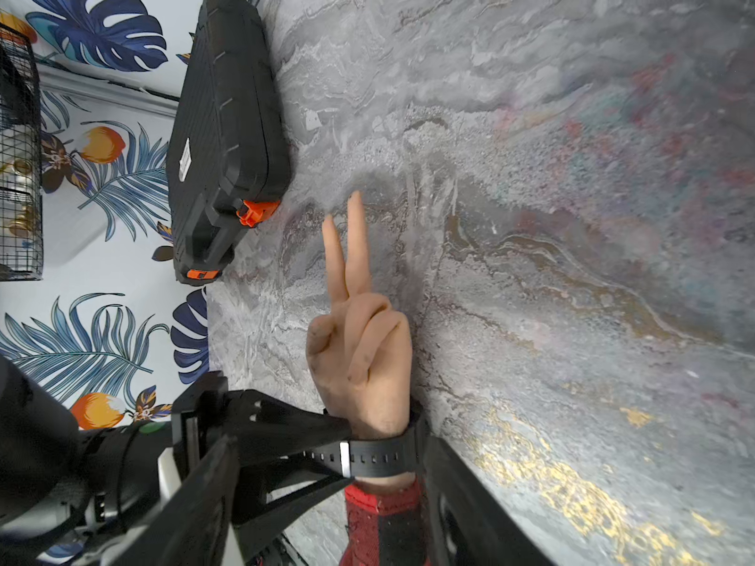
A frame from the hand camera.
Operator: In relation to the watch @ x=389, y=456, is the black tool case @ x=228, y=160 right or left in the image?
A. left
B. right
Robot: A
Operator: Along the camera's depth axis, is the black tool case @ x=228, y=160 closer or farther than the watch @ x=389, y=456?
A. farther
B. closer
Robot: A
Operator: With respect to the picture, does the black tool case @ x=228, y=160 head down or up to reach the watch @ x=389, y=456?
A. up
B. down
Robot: B
